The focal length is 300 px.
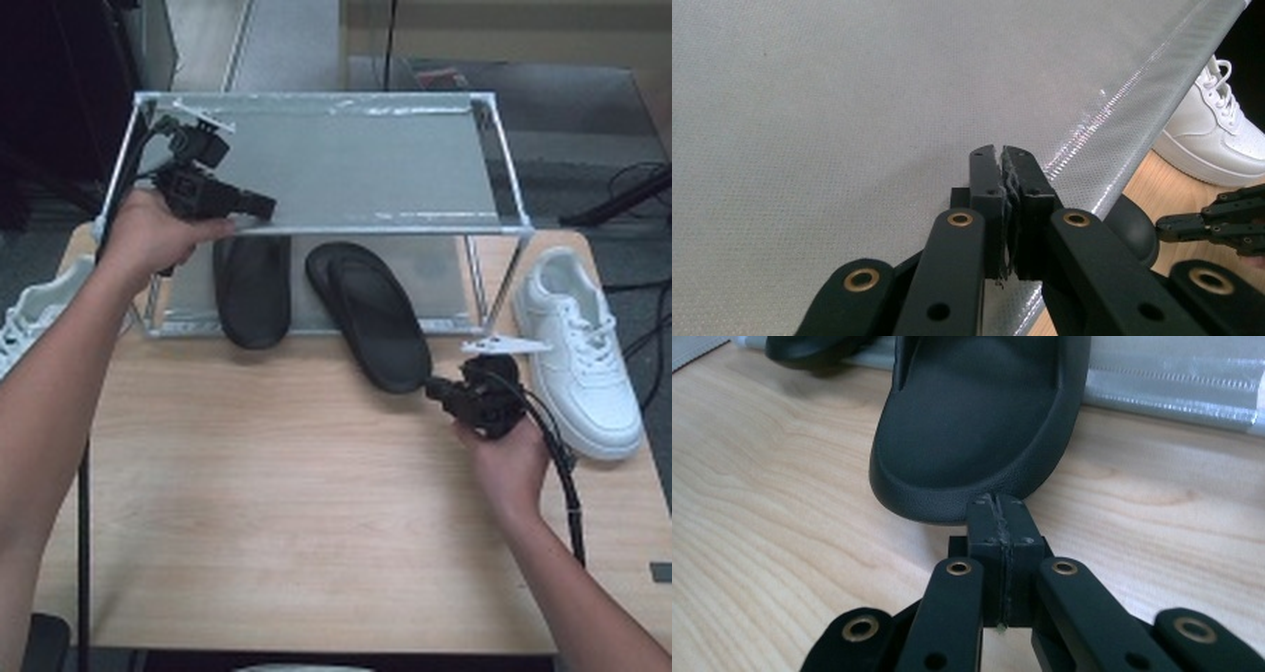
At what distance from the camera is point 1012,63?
0.620ft

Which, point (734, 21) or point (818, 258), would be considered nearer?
point (818, 258)

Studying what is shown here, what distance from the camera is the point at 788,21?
16.8cm

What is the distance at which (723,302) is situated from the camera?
3.65 inches

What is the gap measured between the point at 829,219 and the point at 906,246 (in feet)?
0.102

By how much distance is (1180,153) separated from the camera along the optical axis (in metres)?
0.392

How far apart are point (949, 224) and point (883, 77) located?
0.120m

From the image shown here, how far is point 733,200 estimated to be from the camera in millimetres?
108

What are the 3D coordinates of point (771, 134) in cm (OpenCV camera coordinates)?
(-8.5, -1.5, 13.0)

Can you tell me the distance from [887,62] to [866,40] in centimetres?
1.8

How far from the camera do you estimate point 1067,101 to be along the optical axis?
17.9 centimetres

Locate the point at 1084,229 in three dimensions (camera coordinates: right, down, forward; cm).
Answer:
(2.6, 1.4, 6.9)

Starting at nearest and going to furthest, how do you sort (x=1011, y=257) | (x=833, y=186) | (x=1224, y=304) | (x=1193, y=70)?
(x=1224, y=304) → (x=1011, y=257) → (x=833, y=186) → (x=1193, y=70)

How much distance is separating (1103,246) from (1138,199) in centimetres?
35.9

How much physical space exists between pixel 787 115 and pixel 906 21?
0.310 ft

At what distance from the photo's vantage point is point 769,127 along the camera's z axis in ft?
0.432

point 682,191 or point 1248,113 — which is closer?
point 682,191

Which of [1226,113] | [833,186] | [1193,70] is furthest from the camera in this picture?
[1226,113]

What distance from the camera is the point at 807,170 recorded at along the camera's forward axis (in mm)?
125

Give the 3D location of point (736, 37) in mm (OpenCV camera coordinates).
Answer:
(-120, -68, 155)

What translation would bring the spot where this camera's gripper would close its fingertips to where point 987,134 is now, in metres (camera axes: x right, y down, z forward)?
(0.000, -0.020, 0.051)

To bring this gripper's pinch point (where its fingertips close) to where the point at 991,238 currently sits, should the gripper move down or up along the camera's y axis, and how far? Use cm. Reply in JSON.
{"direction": "down", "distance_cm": 1.7}

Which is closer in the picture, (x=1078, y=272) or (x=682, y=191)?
(x=1078, y=272)

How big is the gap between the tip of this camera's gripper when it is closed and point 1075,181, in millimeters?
40

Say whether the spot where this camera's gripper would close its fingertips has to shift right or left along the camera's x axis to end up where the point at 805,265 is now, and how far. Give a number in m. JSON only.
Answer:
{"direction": "left", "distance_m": 0.065}

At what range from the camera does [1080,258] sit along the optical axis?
6.0cm

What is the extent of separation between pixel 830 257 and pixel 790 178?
1.51 inches
